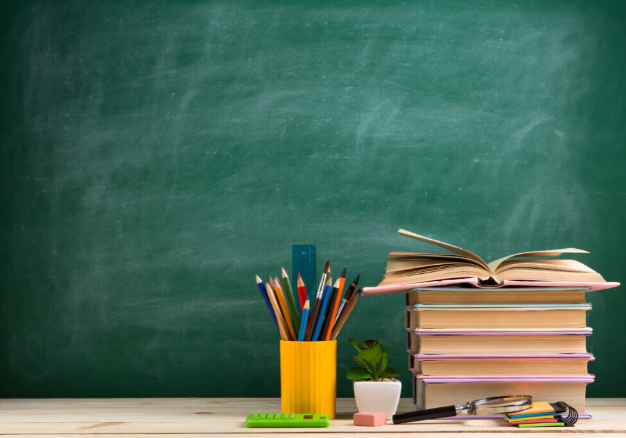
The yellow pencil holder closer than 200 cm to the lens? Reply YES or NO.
YES
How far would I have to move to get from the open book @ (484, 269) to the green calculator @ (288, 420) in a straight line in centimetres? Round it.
From the open book @ (484, 269) to the green calculator @ (288, 420) it is 33 cm.
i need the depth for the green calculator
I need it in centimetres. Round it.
The depth of the green calculator is 119 cm.
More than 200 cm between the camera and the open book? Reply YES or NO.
NO
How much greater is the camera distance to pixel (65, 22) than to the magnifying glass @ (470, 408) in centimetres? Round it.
In this image, pixel (65, 22) is behind the magnifying glass @ (470, 408) by roughly 34 cm.
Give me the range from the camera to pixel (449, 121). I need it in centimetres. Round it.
The distance between the lens and pixel (449, 121) is 156 cm.
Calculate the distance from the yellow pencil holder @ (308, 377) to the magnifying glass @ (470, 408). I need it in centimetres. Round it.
The vector from the yellow pencil holder @ (308, 377) to the magnifying glass @ (470, 408) has a length of 22 cm.
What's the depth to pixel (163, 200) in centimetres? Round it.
Pixel (163, 200) appears at a camera distance of 154 cm.
